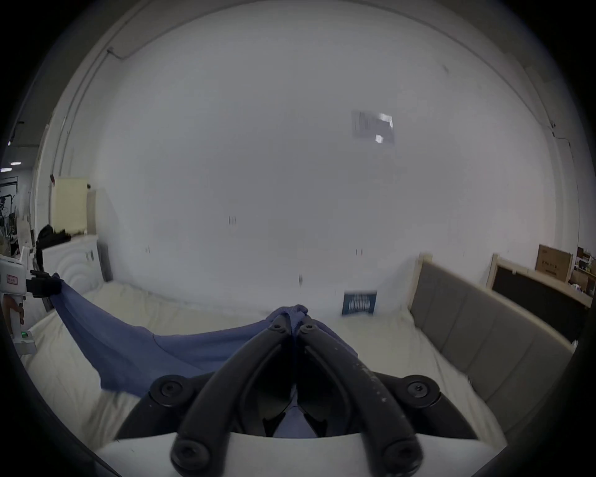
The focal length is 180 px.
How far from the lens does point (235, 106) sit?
71.8 cm

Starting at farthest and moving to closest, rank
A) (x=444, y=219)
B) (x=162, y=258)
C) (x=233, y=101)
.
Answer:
1. (x=162, y=258)
2. (x=444, y=219)
3. (x=233, y=101)

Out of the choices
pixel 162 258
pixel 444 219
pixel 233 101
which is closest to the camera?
pixel 233 101

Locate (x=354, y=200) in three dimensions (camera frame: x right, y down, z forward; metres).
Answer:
(0.260, -0.179, 0.775)

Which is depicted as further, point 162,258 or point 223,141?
point 162,258

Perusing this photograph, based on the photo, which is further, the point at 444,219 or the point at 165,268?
the point at 165,268

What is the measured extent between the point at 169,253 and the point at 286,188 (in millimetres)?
770

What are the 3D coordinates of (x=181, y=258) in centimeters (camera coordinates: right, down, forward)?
(-65.7, 10.8, 85.1)

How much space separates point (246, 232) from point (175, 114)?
35.05 inches

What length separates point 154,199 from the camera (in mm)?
809

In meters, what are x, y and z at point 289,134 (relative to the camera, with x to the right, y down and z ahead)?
(-0.040, -0.491, 0.738)

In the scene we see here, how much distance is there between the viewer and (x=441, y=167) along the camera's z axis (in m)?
0.72

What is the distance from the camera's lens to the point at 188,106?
715 millimetres

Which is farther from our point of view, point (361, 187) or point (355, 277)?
point (355, 277)

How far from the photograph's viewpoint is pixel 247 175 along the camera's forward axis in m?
0.78

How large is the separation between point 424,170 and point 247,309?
1197 millimetres

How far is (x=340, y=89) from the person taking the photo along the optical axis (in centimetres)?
68.4

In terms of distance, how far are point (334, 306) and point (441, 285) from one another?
530 mm

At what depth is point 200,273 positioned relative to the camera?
85.8cm

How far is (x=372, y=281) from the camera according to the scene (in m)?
0.83

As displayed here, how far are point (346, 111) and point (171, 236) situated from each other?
1.15 m

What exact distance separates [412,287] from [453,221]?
46.4cm

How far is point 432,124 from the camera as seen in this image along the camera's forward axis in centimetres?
67.9
